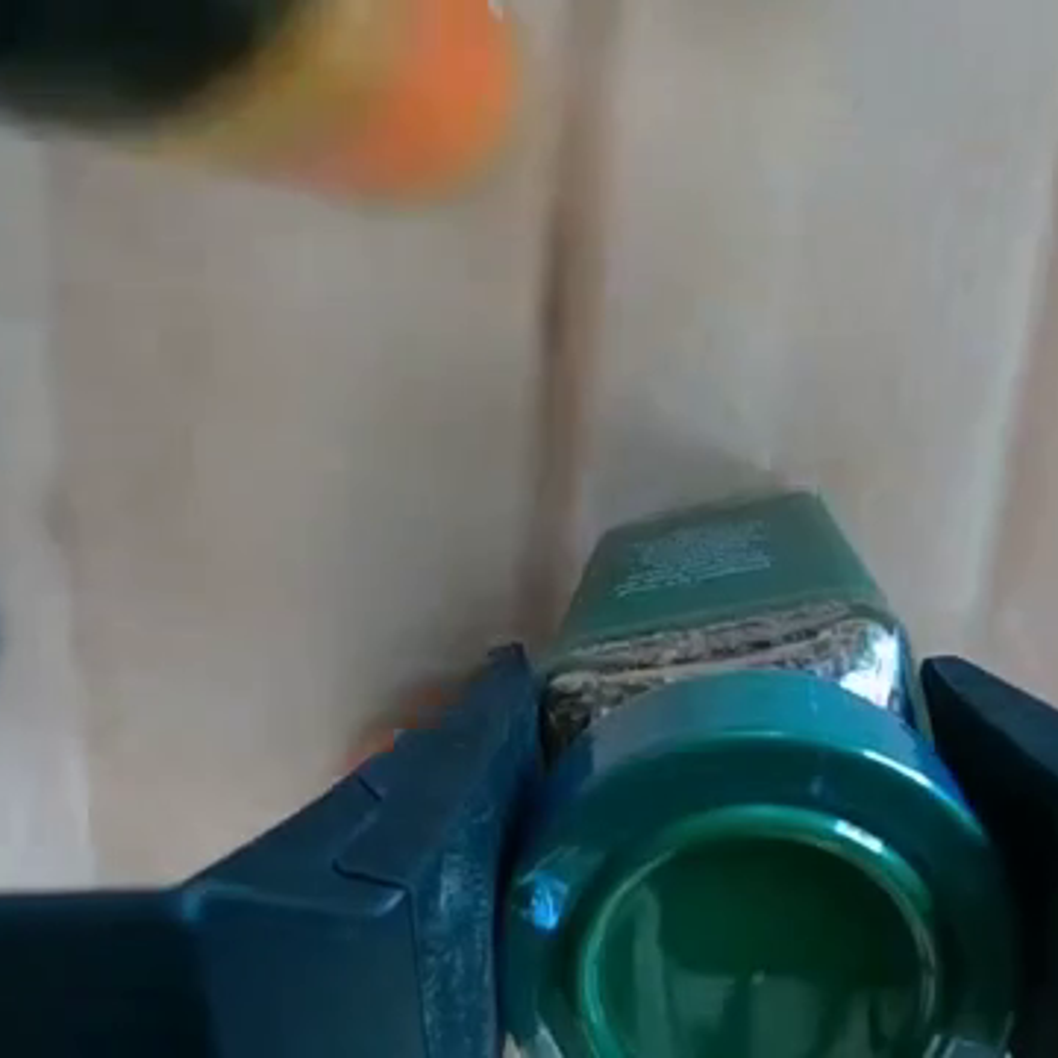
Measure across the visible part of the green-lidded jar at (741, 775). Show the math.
True size: about 3.3 cm
Edge pixels: (542, 775), (947, 775)
Apparent size = 947 - 542 = 405 px
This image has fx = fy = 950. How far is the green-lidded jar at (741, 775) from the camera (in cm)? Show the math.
Distance = focal length * true size / apparent size = 950 * 3.3 / 405 = 7.7 cm
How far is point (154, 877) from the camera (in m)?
0.20
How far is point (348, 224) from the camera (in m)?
0.17
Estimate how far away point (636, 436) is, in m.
0.17
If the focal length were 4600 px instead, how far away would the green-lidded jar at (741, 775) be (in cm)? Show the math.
Distance = focal length * true size / apparent size = 4600 * 3.3 / 405 = 37.5 cm
